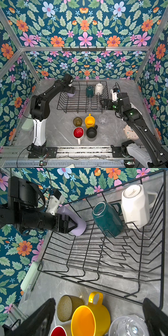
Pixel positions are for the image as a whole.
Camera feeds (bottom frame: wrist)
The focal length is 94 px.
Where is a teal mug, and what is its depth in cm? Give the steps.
Location: (107, 219)
Edge pixels: (106, 201), (108, 237)
Span in the image = sqrt((108 - 106)**2 + (237 - 201)**2) = 36 px
Actual span ~ 11.8 cm
Depth = focal length * actual span / span in the image = 94 * 11.8 / 36 = 30.8 cm
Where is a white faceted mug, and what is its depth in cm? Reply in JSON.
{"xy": [134, 206], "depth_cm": 25.6}
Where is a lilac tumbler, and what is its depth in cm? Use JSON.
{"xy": [80, 226], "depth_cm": 45.5}
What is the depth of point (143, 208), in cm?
26.4
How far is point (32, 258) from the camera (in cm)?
73.6
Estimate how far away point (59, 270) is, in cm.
51.2
